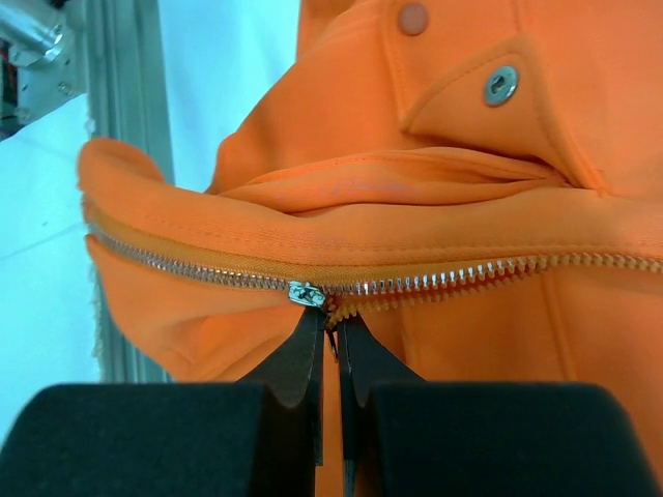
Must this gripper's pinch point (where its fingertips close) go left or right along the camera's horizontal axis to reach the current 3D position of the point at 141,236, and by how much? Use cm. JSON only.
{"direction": "left", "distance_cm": 6.7}

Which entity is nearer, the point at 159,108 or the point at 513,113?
the point at 513,113

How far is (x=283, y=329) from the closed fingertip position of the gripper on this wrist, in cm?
4.2

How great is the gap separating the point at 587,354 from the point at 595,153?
0.252 ft

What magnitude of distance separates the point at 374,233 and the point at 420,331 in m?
0.066

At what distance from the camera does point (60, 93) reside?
366mm

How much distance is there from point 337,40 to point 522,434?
0.735 ft

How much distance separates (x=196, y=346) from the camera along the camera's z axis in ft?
0.665

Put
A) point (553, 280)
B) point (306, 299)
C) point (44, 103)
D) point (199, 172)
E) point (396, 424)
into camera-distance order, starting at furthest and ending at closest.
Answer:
point (44, 103)
point (199, 172)
point (553, 280)
point (306, 299)
point (396, 424)

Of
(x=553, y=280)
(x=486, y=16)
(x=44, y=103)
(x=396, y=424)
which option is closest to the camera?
(x=396, y=424)

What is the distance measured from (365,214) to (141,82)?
30.3 centimetres

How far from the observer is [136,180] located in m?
0.154

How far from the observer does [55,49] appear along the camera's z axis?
376 mm

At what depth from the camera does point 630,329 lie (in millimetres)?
147

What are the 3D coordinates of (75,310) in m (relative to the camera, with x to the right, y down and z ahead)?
(-0.208, 0.044, 0.318)

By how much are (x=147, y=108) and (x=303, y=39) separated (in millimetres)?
148

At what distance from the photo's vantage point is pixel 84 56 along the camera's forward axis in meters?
0.367

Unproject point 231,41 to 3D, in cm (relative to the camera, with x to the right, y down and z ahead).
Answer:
(-8.2, -16.1, 30.7)

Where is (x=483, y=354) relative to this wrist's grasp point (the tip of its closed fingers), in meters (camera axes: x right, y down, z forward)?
(0.063, 0.021, 0.021)

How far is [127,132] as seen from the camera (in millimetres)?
338

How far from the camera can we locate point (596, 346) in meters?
0.154

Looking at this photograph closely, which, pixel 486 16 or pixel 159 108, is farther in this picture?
pixel 159 108

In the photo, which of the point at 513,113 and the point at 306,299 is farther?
the point at 513,113

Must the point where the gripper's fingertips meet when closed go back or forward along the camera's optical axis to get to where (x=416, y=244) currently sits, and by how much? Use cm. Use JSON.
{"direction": "back", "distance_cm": 2.6}

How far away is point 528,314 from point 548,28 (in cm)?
12.5

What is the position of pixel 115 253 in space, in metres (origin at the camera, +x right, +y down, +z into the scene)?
(-0.086, 0.000, 0.157)

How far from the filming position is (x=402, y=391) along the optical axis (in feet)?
0.131
